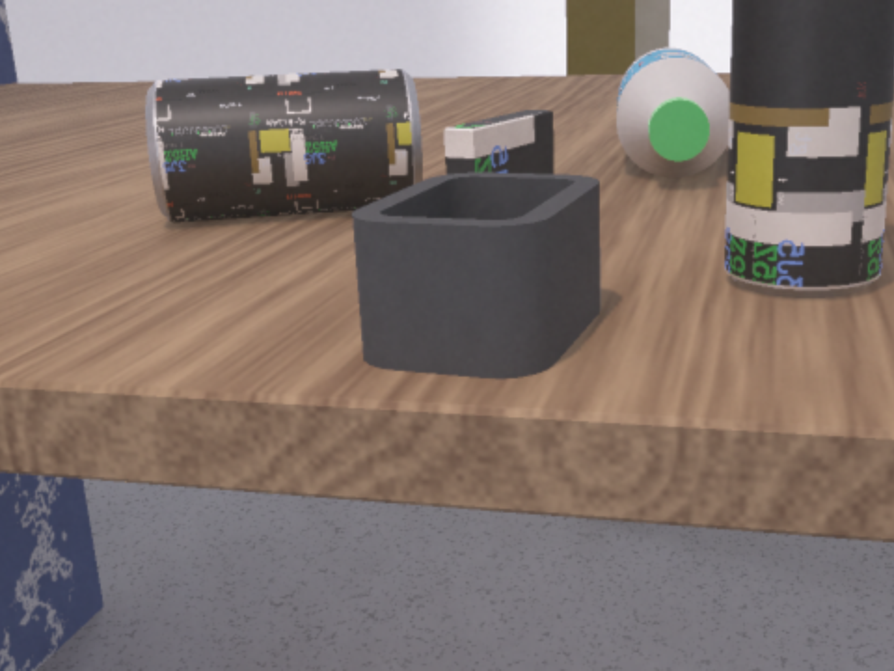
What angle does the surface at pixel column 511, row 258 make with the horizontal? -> 90°
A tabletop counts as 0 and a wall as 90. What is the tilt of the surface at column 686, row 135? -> 90°
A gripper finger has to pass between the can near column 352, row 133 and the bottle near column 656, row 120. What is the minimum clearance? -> 4.4 inches
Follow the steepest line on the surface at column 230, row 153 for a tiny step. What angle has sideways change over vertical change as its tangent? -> 3°
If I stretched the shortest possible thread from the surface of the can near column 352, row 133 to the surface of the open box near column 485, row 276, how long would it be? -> 5.4 inches
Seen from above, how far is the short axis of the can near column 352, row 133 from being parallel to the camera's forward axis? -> 8°
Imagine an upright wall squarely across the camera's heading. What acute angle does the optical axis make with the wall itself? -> 72°
